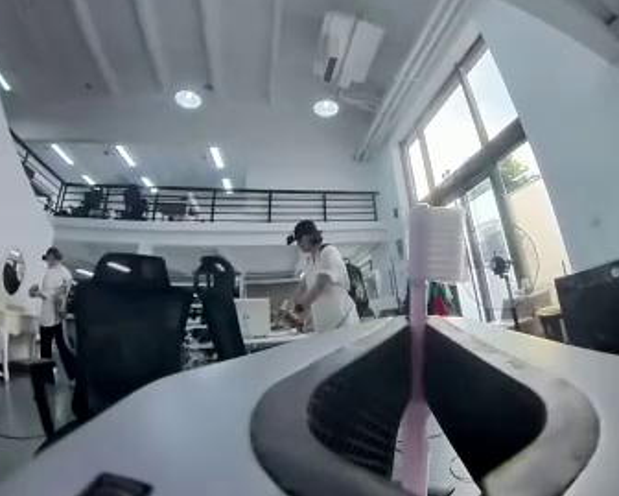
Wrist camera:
[INFO] sensor-to-spot at pixel (159,117) distance (meters): 6.8
[INFO] the spot at pixel (236,181) range from camera (meters): 7.3
[INFO] depth order the spot at pixel (500,214) vs the spot at pixel (599,211) - farther: spot at pixel (500,214)
[INFO] sensor-to-spot at pixel (557,205) distance (meters): 2.0
[INFO] far object the spot at pixel (244,163) vs the spot at pixel (562,87): spot at pixel (244,163)
